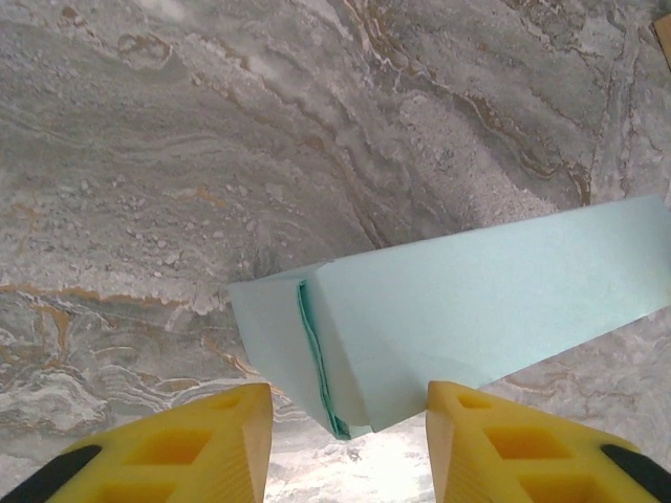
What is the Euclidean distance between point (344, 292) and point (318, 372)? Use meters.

Around 0.023m.

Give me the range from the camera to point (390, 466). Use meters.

Around 0.221m.

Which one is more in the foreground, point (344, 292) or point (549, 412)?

Point (344, 292).

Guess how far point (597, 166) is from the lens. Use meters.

Around 0.305m.

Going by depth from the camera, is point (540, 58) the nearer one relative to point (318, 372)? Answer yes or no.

No.

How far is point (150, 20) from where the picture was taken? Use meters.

Around 0.184m.

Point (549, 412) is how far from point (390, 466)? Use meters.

Around 0.123m.

